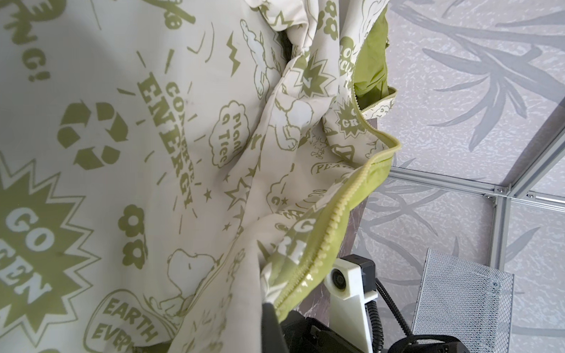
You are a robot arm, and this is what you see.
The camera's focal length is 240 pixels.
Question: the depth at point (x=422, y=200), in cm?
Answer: Approximately 89.8 centimeters

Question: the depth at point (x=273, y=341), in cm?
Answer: Approximately 7.1 centimeters

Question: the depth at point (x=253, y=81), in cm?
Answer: Approximately 16.4 centimeters

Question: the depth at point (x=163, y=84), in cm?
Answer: Approximately 10.7 centimeters

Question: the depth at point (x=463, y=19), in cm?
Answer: Approximately 49.2 centimeters

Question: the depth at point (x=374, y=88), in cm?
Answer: Approximately 40.2 centimeters

